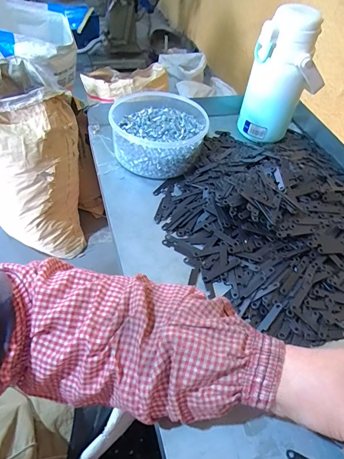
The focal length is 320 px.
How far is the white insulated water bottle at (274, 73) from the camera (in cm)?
52.9
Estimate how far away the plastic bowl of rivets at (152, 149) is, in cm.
52.2
